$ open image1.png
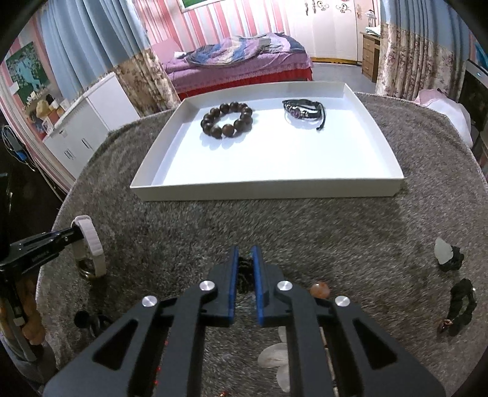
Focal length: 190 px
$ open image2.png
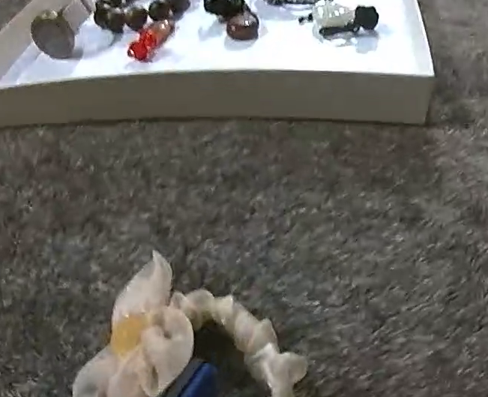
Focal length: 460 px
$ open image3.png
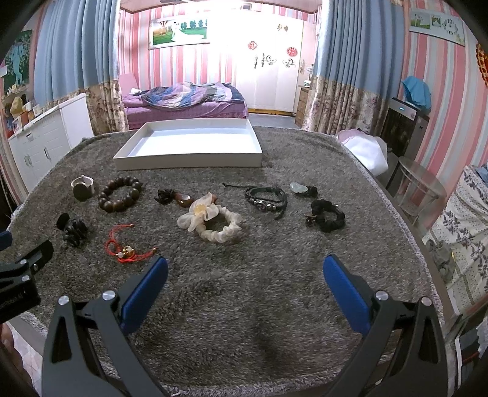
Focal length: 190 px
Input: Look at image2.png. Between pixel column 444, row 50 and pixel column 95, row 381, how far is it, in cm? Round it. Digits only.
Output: 30
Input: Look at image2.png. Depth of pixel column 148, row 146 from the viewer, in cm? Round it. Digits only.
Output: 26
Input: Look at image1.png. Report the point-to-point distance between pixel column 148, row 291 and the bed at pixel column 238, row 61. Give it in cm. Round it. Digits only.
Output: 211
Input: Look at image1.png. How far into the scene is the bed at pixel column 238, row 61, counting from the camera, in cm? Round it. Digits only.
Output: 158
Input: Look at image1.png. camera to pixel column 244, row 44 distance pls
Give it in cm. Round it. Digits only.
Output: 173
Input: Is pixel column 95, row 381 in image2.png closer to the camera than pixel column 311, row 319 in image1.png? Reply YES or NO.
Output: NO
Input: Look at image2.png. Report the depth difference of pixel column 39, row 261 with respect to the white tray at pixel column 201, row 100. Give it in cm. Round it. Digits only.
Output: -4
